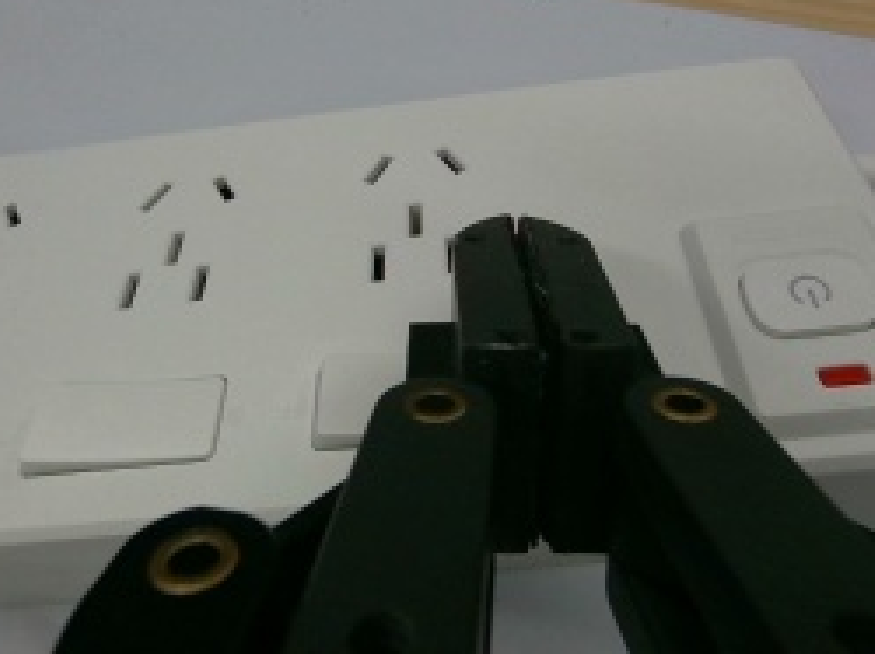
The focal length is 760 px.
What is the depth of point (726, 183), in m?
0.129
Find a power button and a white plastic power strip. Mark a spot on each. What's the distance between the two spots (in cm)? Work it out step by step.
Power button: at (810, 295), depth ≈ 10.9 cm
White plastic power strip: at (61, 344), depth ≈ 12.6 cm
Gap in the image plane ≈ 11.7 cm
Depth gap = 12.6 − 10.9 = 1.7 cm
Straight-line distance = √(gap in the image plane² + depth gap²) = √(11.7² + 1.7²) = 11.8 cm
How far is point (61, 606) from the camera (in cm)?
11.8
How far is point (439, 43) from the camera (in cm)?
21.5
